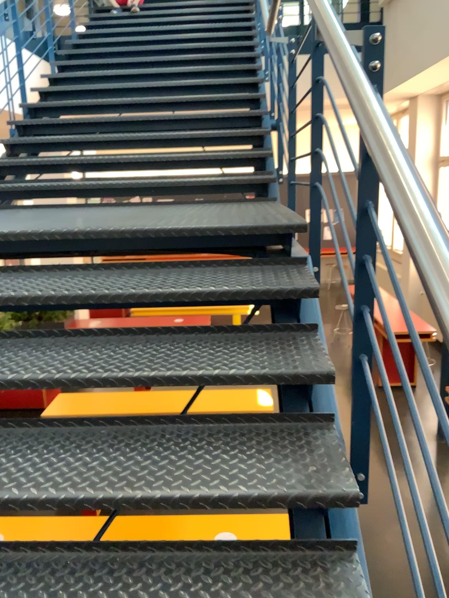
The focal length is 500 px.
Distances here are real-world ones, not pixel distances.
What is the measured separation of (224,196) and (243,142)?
76 cm

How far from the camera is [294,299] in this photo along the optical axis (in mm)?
1725

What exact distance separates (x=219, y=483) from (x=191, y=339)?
563 mm

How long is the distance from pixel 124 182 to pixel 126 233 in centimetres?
165

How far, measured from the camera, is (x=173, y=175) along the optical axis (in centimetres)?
349

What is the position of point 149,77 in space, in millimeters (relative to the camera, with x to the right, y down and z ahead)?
(-728, -2125, 4949)

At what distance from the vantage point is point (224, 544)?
1.17m

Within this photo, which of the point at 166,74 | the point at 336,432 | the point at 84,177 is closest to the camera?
the point at 336,432

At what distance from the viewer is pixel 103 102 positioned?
14.8ft

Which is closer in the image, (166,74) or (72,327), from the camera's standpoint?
(72,327)

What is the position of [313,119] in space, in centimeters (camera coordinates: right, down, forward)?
(38, -72, 210)

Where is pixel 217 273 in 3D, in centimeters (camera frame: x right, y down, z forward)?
(-2, -7, 177)

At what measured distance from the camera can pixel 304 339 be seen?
1.61 metres

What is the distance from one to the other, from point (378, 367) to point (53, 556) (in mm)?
894

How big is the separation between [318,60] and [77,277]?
126 centimetres

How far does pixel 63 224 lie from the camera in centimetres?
201

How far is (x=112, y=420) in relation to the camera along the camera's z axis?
1.46 metres

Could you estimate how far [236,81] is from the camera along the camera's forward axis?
4789mm

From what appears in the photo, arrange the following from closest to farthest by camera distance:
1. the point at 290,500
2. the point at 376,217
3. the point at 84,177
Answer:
the point at 290,500, the point at 376,217, the point at 84,177

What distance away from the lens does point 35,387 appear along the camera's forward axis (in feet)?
4.61

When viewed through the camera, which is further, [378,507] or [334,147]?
[378,507]

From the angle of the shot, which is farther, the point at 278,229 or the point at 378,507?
the point at 378,507

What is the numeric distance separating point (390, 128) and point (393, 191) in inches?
4.9
